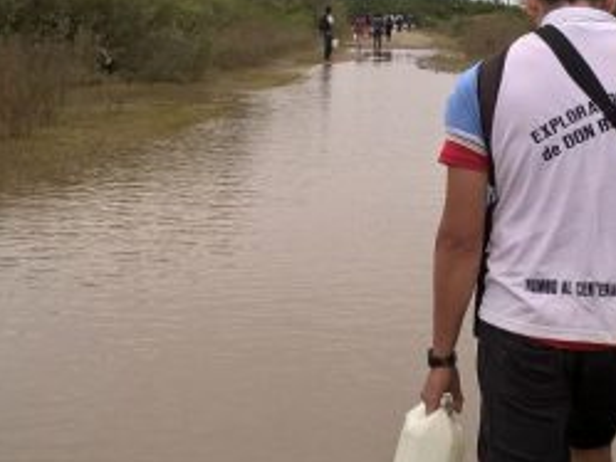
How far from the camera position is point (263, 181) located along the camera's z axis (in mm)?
12894

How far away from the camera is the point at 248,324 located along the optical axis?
23.8 feet

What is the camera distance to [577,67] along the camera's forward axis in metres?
2.87

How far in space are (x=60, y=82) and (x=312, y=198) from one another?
7726mm

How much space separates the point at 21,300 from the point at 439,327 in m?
5.02

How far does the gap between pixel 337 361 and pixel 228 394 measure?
759mm

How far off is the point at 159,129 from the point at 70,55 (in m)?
4.06

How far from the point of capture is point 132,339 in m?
6.90

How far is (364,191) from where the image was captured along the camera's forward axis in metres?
12.4

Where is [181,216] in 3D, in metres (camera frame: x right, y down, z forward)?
(-1.03, -0.13, 10.74)

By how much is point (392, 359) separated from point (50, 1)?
805 inches

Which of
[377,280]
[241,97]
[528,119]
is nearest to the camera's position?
[528,119]

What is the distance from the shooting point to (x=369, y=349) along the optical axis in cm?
678

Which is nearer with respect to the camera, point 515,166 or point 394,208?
point 515,166

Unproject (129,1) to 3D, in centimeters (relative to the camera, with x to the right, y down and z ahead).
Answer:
(-368, -479, 2706)

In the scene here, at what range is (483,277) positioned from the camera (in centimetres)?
312

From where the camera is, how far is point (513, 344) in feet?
9.71

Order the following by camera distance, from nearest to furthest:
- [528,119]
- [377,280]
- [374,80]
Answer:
[528,119], [377,280], [374,80]

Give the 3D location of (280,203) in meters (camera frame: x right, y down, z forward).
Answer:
(-0.24, -0.24, 11.54)

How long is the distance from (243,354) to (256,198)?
17.0 feet

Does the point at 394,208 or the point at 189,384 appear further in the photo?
the point at 394,208

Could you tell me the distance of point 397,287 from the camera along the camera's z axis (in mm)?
8236

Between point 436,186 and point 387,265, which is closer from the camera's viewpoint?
point 387,265
